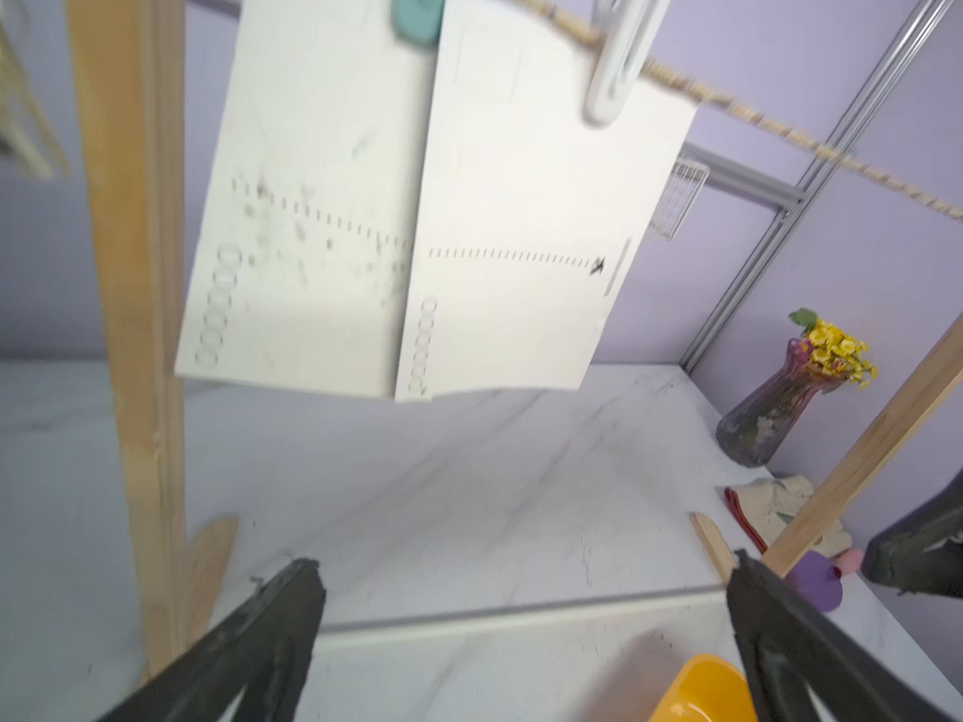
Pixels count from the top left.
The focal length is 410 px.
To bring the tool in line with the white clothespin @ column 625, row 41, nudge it right.
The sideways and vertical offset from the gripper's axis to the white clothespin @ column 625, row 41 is 1.1 in right and 4.3 in up.
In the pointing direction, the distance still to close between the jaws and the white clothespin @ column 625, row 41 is 3.5 in.
